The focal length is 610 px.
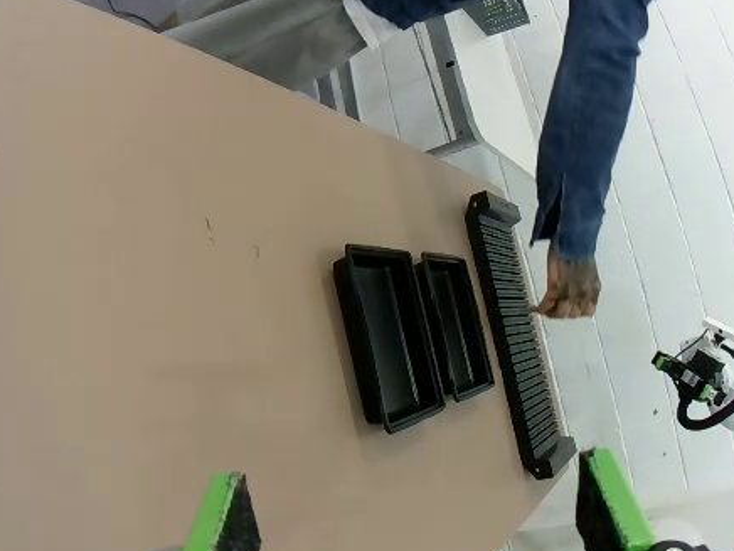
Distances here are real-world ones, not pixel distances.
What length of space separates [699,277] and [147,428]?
1.88 meters

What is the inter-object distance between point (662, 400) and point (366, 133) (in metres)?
1.57

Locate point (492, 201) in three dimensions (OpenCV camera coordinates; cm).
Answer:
(20.8, -12.4, 99.6)

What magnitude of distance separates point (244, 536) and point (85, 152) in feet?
1.11

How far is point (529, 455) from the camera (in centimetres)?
90.2

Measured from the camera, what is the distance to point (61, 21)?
1.252 feet

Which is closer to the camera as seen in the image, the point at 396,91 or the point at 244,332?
the point at 244,332

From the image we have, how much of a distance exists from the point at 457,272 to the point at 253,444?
453mm

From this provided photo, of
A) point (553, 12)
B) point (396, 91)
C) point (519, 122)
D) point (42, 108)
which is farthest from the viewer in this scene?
point (396, 91)

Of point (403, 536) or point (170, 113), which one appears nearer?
point (170, 113)

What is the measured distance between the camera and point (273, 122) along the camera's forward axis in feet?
1.92

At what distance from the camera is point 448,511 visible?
0.67 metres

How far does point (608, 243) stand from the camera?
1.97m

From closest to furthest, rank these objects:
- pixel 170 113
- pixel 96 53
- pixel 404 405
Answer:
pixel 96 53, pixel 170 113, pixel 404 405

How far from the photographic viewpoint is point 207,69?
20.47 inches

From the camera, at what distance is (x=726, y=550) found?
164.9 centimetres

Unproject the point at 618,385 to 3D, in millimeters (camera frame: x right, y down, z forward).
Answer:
(849, 373, 1919)

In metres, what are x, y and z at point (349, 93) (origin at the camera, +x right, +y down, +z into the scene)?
(-0.088, -0.798, 2.602)

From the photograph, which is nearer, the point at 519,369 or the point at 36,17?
the point at 36,17

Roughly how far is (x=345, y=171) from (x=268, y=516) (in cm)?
39.6

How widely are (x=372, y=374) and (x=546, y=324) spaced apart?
162.1 centimetres

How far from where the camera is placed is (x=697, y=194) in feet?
5.94

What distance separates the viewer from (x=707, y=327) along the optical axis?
974mm
